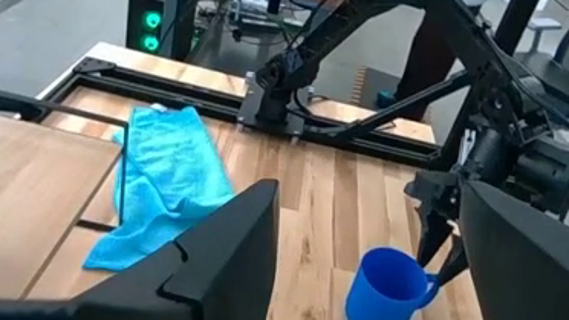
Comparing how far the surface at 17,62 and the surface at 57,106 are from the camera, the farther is the surface at 17,62.
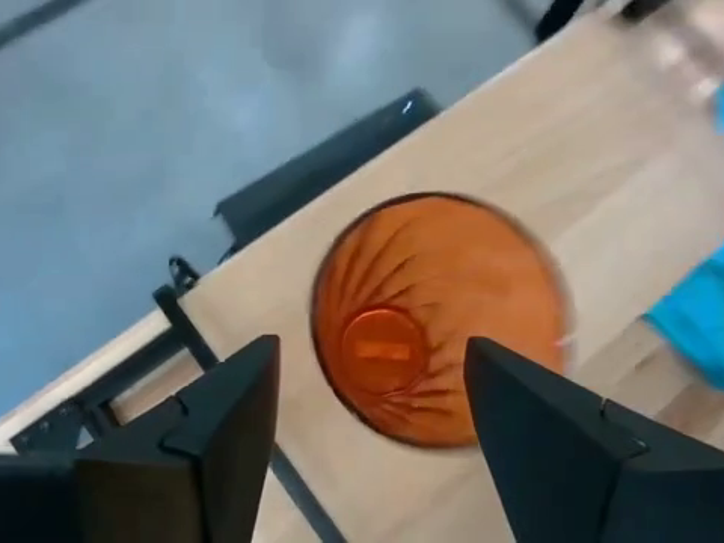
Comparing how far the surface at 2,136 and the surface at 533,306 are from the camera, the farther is the surface at 2,136.
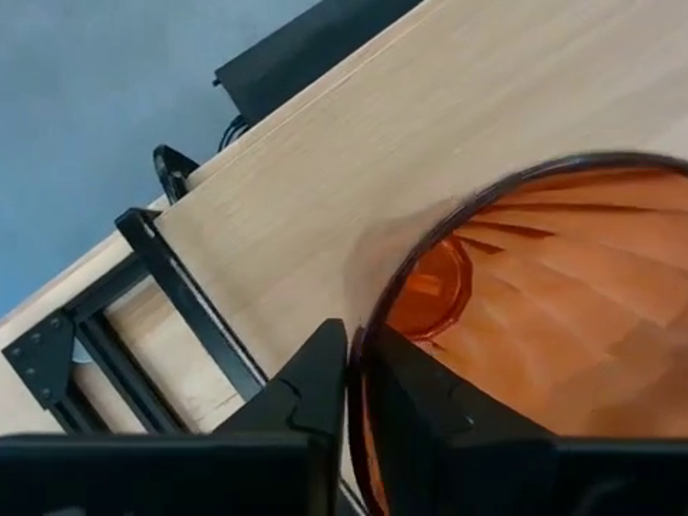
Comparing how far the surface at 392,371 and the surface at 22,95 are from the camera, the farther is the surface at 22,95.
